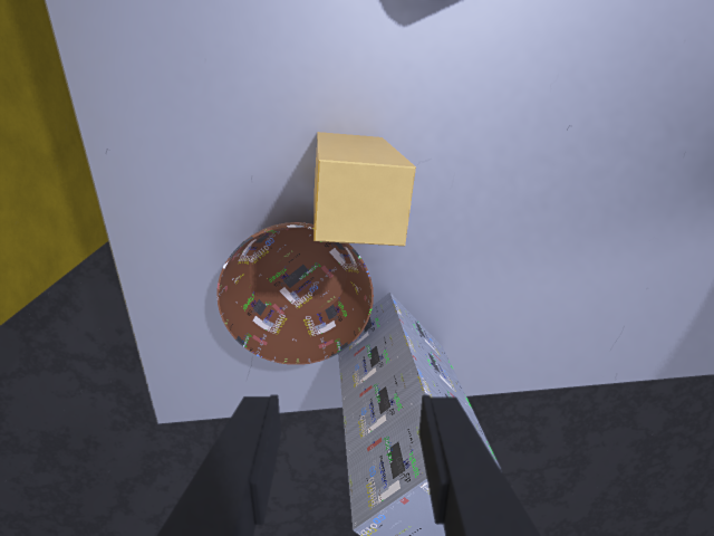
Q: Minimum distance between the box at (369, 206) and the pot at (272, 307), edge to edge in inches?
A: 0.7
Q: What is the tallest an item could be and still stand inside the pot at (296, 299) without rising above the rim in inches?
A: 1.9
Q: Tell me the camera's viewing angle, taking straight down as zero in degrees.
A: 23
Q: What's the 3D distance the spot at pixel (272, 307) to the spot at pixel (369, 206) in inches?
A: 7.6
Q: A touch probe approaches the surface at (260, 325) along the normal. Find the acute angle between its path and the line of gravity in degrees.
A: 69
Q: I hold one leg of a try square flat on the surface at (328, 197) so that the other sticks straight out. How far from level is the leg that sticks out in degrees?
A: 90
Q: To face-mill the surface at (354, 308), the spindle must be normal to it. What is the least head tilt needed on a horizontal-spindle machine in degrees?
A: 19
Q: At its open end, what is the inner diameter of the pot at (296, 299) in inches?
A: 4.6
